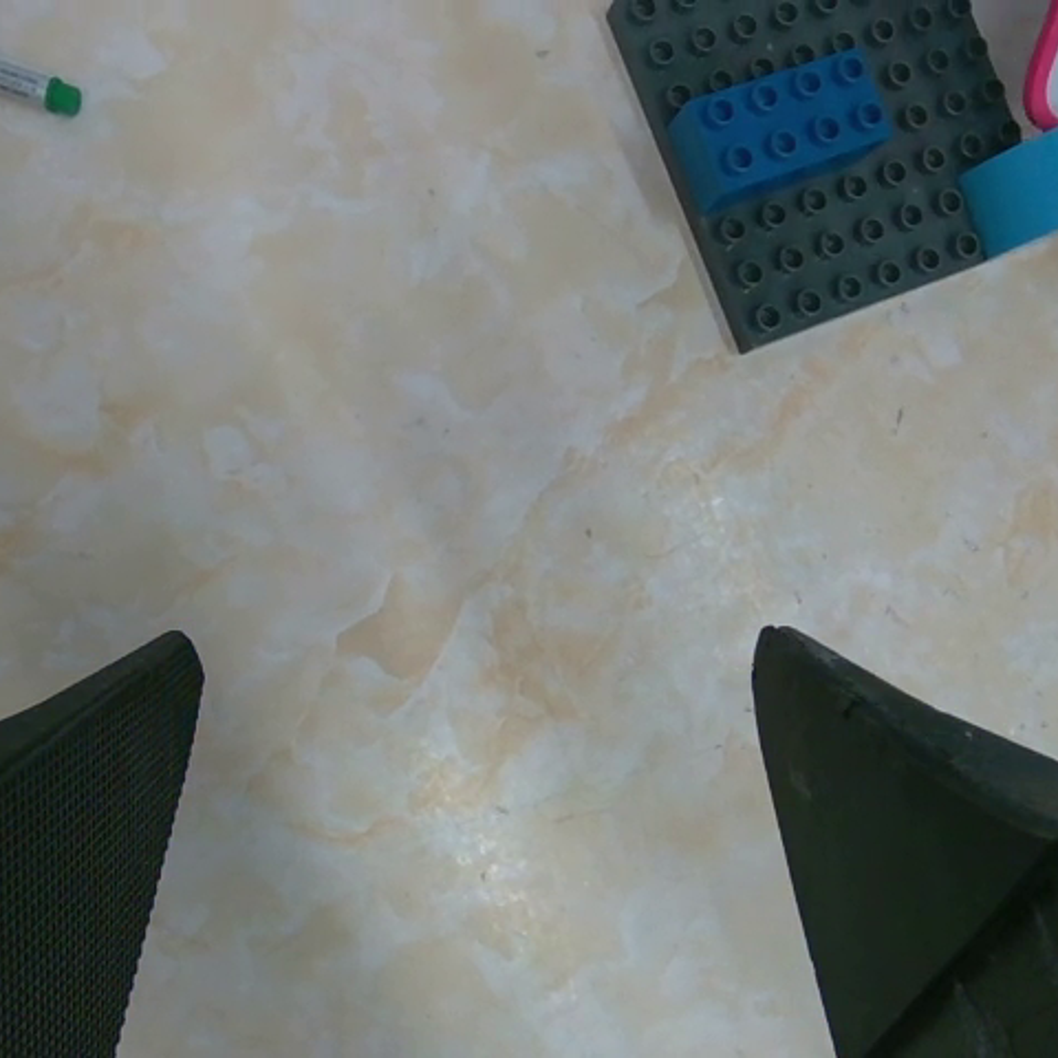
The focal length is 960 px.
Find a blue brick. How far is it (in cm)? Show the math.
Location: (794, 122)
Opposite edges: (679, 164), (879, 93)
Apparent size = sqrt((879 - 679)^2 + (164 - 93)^2) = 212 px
Real size: about 6.9 cm
Depth = focal length * real size / apparent size = 960 * 6.9 / 212 = 31.2 cm
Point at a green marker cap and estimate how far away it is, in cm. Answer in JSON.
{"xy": [60, 93], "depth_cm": 29.1}
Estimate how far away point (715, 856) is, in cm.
31.6
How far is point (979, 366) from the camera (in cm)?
34.2
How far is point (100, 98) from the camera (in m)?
0.301
